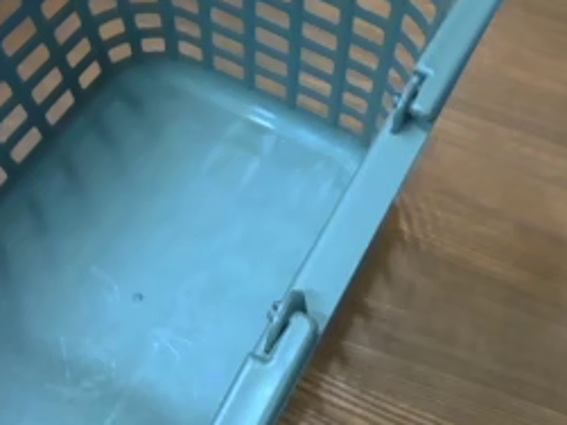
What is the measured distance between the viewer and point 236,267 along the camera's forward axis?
0.520m

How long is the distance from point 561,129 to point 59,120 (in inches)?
15.54

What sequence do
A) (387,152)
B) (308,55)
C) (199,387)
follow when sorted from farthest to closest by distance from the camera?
(308,55) > (199,387) > (387,152)

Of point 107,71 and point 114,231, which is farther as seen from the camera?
point 107,71

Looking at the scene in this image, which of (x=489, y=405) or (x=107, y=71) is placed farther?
(x=107, y=71)

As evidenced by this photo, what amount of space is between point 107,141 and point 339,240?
1.136 ft

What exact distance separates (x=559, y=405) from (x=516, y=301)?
3.30 inches

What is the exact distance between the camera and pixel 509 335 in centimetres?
51.9

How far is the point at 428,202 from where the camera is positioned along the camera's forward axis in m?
0.575

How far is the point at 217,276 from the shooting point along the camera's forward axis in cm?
51.7

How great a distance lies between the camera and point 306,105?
0.557 meters

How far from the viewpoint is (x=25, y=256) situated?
1.722ft

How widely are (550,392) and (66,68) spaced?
15.95 inches

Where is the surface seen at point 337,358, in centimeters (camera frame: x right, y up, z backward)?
(3.9, -10.3, -51.6)

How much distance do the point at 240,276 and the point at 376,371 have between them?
0.114 m

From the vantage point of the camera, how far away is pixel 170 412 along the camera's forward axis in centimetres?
47.5

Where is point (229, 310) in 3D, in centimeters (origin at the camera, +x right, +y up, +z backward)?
(-3.4, -6.6, -50.5)

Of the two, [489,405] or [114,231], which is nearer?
[489,405]

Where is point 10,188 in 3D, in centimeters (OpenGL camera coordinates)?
(-17.7, 1.5, -53.8)

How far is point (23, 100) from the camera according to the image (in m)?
0.520

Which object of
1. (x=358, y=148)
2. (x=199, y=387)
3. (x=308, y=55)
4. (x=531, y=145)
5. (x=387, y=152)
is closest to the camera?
(x=387, y=152)

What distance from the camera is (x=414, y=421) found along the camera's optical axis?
0.492 m

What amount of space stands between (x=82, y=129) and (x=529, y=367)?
0.365 meters
